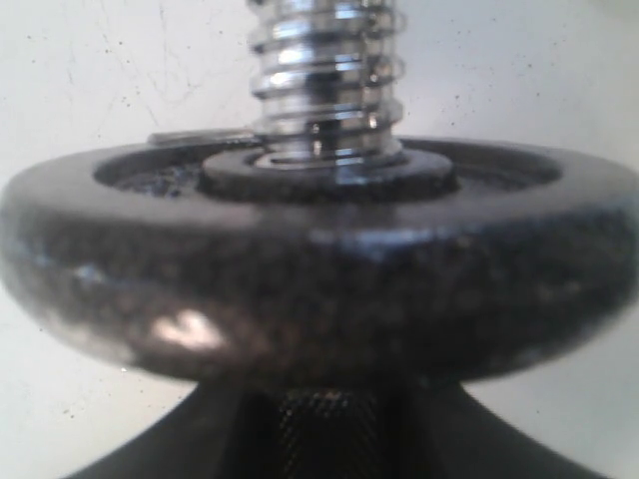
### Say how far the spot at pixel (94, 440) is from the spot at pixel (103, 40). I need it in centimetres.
Somewhere around 11.6 cm.

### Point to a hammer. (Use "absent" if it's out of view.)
absent

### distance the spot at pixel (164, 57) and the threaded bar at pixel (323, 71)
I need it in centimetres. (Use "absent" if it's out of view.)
6.6 cm

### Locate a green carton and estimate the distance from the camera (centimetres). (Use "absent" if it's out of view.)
absent

